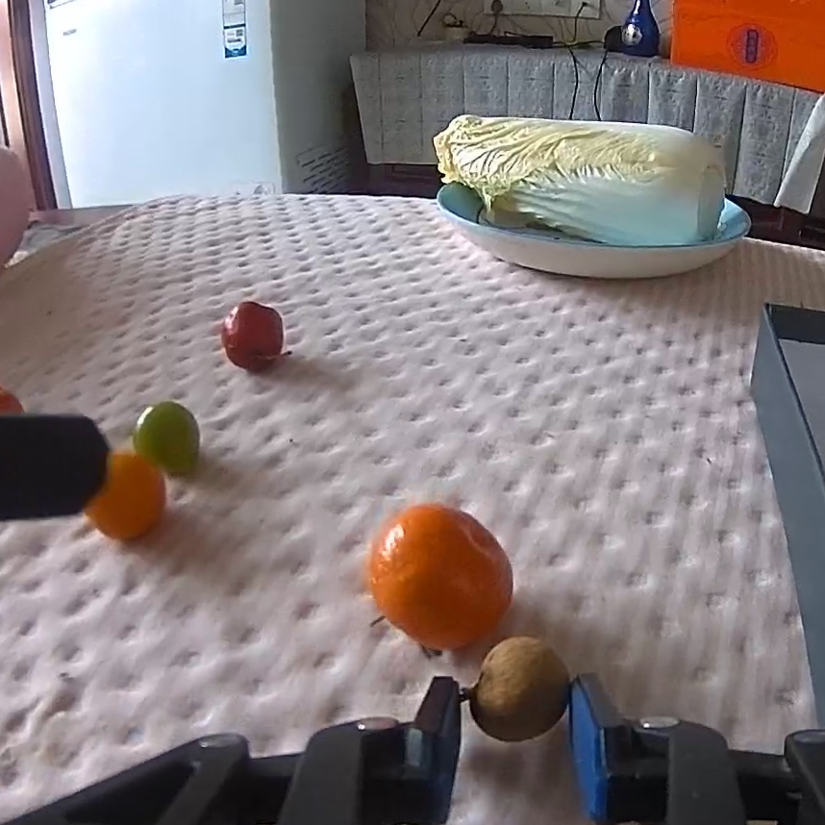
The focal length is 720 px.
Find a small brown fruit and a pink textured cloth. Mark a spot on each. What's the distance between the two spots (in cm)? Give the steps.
Small brown fruit: pixel (518, 702), depth ≈ 13.5 cm
Pink textured cloth: pixel (595, 427), depth ≈ 28.1 cm
Offset in the image plane ≈ 7.8 cm
Depth offset = 28.1 − 13.5 = 14.6 cm
Distance = √(offset in the image plane² + depth offset²) = √(7.8² + 14.6²) = 16.6 cm
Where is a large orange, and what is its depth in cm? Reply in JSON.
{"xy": [441, 573], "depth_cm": 17.9}
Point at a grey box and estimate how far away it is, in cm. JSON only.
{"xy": [810, 542], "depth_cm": 19.8}
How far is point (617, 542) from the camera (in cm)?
23.1
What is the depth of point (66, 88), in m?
1.52
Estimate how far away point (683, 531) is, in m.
0.23
